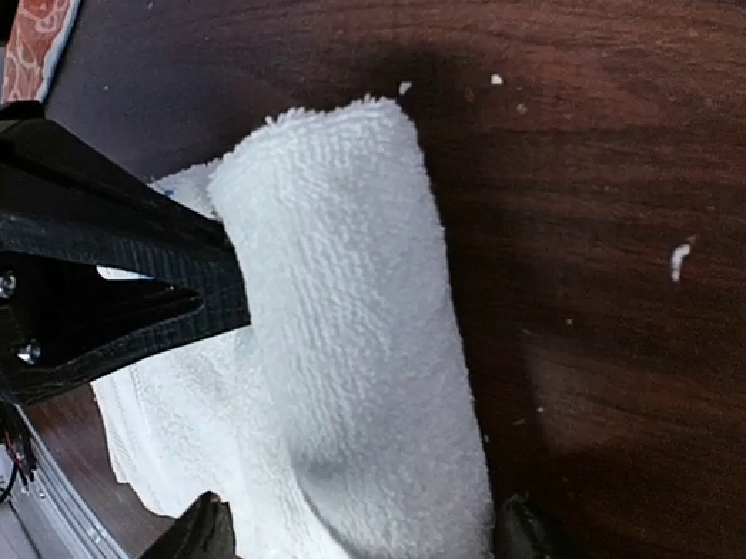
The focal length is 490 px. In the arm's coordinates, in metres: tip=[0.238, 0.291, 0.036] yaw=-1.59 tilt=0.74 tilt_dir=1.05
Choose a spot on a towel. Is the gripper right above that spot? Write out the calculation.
Towel: pixel (323, 415)
Where the gripper would land: (361, 518)
Gap right in the picture ≈ 0.001 m
Gap up in the picture ≈ 0.029 m
Picture right, in the arm's axes = (cos(yaw), sin(yaw)) = (cos(-1.59), sin(-1.59)) = (-0.019, -1.000)
Picture up, in the arm's axes = (-sin(yaw), cos(yaw)) = (1.000, -0.019)
Move = gap right × picture right + gap up × picture up = 0.001 × (-0.019, -1.000) + 0.029 × (1.000, -0.019) = (0.029, -0.002) m
Target = tip + move = (0.238, 0.291) + (0.029, -0.002) = (0.267, 0.289) m
Distance to move = √(0.029² + (-0.002)²) = 0.029 m
Lined up (within 0.02 m)? 0.029 ≥ 0.02, so no
